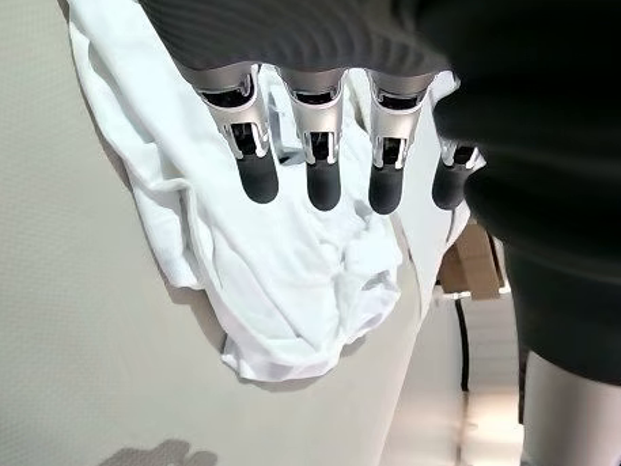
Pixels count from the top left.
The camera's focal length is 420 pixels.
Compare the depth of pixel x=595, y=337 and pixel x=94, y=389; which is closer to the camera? Pixel x=595, y=337 is closer to the camera.
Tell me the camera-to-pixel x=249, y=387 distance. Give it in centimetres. That's 35.3 centimetres.
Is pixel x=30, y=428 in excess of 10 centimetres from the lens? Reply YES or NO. YES
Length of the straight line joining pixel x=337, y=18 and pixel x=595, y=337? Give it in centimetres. Around 6.2 centimetres, point to point.
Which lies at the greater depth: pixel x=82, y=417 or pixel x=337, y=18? Pixel x=82, y=417.
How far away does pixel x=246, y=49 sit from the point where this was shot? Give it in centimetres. It's about 8.5 centimetres away.
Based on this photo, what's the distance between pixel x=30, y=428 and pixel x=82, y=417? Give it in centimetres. My estimate is 2.7 centimetres.
